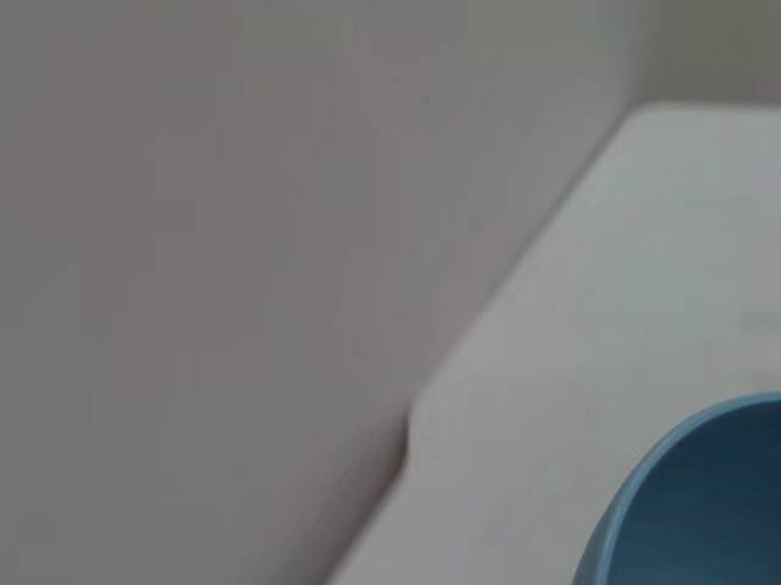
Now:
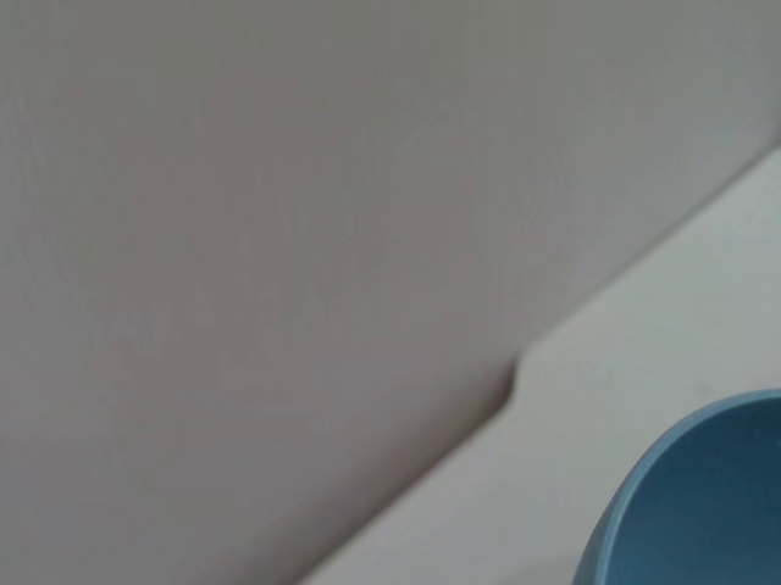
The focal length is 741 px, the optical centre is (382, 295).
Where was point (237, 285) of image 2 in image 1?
[46, 443]
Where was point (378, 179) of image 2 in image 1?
[186, 285]
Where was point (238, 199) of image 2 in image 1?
[15, 361]
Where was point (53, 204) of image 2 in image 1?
out of view
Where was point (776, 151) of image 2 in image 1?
[644, 113]
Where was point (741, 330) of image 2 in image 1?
[624, 318]
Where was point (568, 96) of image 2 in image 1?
[387, 137]
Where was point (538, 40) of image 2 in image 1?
[332, 96]
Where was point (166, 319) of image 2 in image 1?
out of view
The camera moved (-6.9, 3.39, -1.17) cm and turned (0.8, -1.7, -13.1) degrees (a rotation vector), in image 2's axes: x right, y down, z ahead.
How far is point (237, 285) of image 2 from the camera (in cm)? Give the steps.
Match in image 1: (46, 443)
Lens distortion: small
Corrected for the turn = (46, 443) rotated by (-0.8, 1.7, 13.1) degrees = (46, 375)
Parallax in x = 46 − 237 = -191 px
Pixels from centre = 46 − 382 = -336 px
Depth = (focal length × move right − pixels from centre × move ahead) / parallax = (741 × (-6.9) − (-336) × (-1.17)) / (-191) = (-5112.9 − 393.12) / (-191) = -5506.02 / (-191) = 28.8 cm
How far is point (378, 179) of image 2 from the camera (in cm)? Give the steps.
Match in image 1: (186, 285)
Lens distortion: small
Corrected for the turn = (186, 285) rotated by (-0.8, 1.7, 13.1) degrees = (215, 254)
Parallax in x = 215 − 378 = -163 px
Pixels from centre = 215 − 382 = -167 px
Depth = (focal length × move right − pixels from centre × move ahead) / parallax = (741 × (-6.9) − (-167) × (-1.17)) / (-163) = (-5112.9 − 195.39) / (-163) = -5308.29 / (-163) = 32.6 cm
